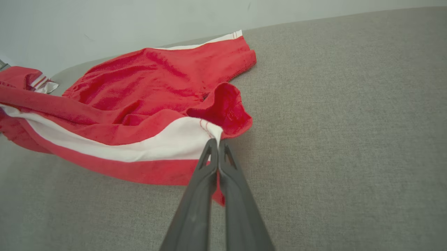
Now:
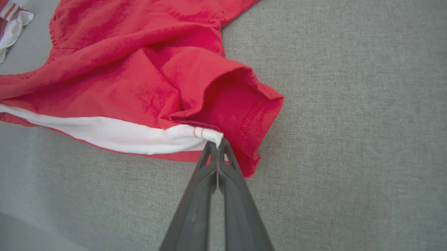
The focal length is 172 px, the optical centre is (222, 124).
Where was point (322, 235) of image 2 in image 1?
out of view
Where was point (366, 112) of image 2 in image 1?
[315, 159]
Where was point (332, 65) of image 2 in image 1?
[285, 123]
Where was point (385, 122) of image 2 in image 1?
[332, 167]
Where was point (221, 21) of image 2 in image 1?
[202, 95]
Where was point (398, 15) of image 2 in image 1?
[334, 85]
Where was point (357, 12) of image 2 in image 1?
[302, 86]
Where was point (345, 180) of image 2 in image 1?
[305, 222]
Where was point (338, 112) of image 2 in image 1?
[292, 160]
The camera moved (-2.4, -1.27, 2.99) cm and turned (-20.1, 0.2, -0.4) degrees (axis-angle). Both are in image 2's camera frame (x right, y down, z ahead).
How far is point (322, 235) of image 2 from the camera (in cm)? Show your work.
Same point in image 1: out of view, so can't triangulate
Depth by eye ≈ 12.1 cm
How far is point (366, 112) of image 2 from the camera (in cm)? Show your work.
Same point in image 1: (315, 159)
Lens distortion: small
With the camera's turn undone = (315, 159) rotated by (20.1, -0.2, 0.4) degrees = (313, 99)
Parallax in x = 313 − 366 = -53 px
Pixels from centre = 313 − 222 = 91 px
Depth = (focal length × move right − pixels from centre × move ahead) / parallax = (172 × (-2.4) − 91 × 2.99) / (-53) = (-412.8 − 272.09) / (-53) = -684.89 / (-53) = 12.9 cm
